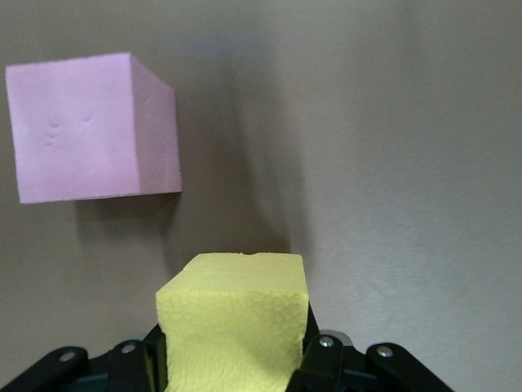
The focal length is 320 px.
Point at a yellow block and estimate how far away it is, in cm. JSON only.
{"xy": [232, 312], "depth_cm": 12.0}
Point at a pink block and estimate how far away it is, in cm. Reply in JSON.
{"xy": [93, 118], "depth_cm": 14.3}
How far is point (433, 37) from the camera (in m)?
0.185
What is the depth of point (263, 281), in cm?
13.1
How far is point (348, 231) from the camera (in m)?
0.193
